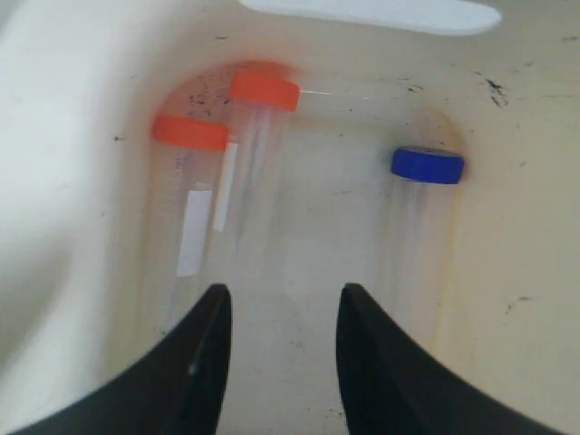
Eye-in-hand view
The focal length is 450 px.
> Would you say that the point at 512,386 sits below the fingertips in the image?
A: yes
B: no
A
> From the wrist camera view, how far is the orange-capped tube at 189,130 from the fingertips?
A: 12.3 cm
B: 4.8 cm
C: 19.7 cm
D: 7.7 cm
A
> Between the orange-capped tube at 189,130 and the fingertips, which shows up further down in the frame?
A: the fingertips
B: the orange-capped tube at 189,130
A
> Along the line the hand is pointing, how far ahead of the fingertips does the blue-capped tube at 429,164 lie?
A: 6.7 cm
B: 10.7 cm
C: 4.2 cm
B
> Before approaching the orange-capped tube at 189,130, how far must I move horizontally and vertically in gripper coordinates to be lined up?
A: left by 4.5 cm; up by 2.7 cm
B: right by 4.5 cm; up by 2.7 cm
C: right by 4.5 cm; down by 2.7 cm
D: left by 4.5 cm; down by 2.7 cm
A
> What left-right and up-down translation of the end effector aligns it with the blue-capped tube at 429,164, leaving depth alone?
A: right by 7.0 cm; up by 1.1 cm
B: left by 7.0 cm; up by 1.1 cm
A
